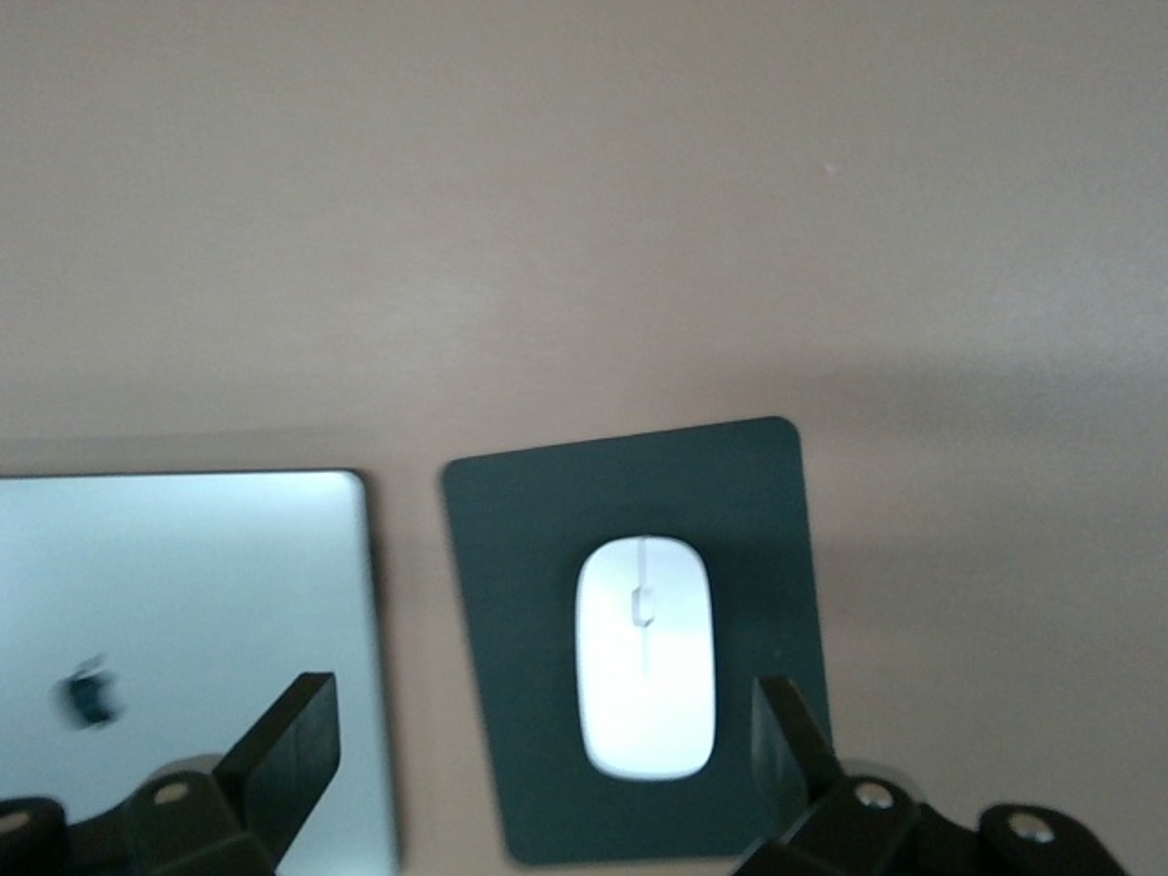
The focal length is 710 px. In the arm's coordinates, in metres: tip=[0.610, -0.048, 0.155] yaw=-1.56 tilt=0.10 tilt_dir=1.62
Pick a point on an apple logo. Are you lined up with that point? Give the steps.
Apple logo: at (86, 688)
Where the gripper would land: (600, 555)
Offset right in the picture ≈ -0.257 m
Offset up in the picture ≈ -0.068 m
Picture right, in the arm's axes = (cos(yaw), sin(yaw)) = (cos(-1.56), sin(-1.56)) = (0.011, -1.000)
Picture up, in the arm's axes = (-sin(yaw), cos(yaw)) = (1.000, 0.011)
Move = offset right × picture right + offset up × picture up = -0.257 × (0.011, -1.000) + (-0.068) × (1.000, 0.011) = (-0.071, 0.256) m
Target = tip + move = (0.610, -0.048) + (-0.071, 0.256) = (0.539, 0.208) m
Distance to move = √((-0.071)² + 0.256²) = 0.266 m
Lined up (within 0.02 m)? 0.266 ≥ 0.02, so no
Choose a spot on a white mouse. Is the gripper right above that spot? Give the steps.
White mouse: at (643, 592)
Where the gripper would land: (600, 555)
Offset right in the picture ≈ 0.019 m
Offset up in the picture ≈ -0.015 m
Picture right, in the arm's axes = (cos(yaw), sin(yaw)) = (cos(-1.56), sin(-1.56)) = (0.011, -1.000)
Picture up, in the arm's axes = (-sin(yaw), cos(yaw)) = (1.000, 0.011)
Move = offset right × picture right + offset up × picture up = 0.019 × (0.011, -1.000) + (-0.015) × (1.000, 0.011) = (-0.015, -0.019) m
Target = tip + move = (0.610, -0.048) + (-0.015, -0.019) = (0.595, -0.067) m
Distance to move = √((-0.015)² + (-0.019)²) = 0.024 m
Lined up (within 0.02 m)? 0.024 ≥ 0.02, so no
